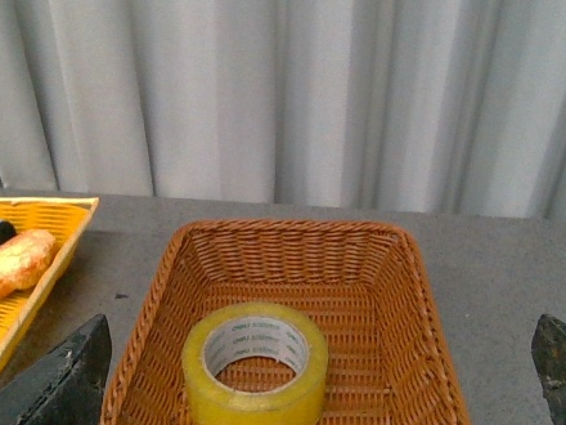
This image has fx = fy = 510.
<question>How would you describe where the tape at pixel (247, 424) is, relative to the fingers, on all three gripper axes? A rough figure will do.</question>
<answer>left by 23 millimetres, down by 228 millimetres and forward by 152 millimetres</answer>
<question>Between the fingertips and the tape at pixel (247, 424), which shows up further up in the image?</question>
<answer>the fingertips</answer>
